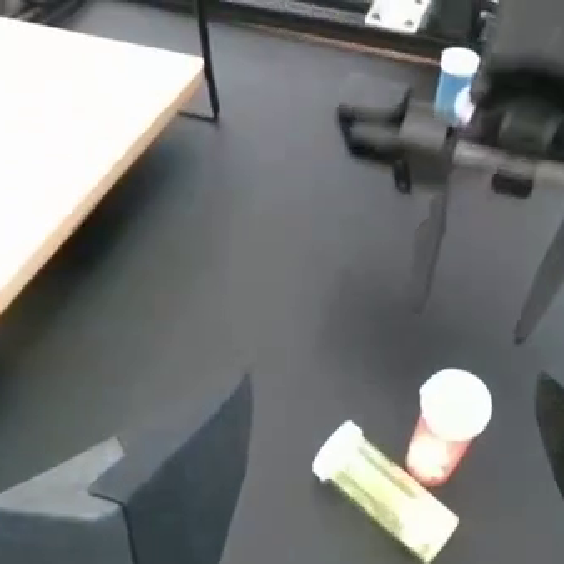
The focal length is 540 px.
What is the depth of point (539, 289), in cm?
24.5
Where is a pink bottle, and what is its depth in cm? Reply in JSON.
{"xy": [448, 426], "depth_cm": 20.5}
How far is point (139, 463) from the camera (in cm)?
6.9
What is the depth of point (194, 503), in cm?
7.8
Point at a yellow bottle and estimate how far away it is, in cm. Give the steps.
Pixel: (386, 488)
Edge pixels: (325, 441), (445, 542)
Size in pixels = √((445 − 325)² + (542 − 441)²) = 157 px
Real size ≈ 6.5 cm
Distance = focal length × real size ÷ size in pixels = 540 × 6.5 ÷ 157 = 22.4 cm
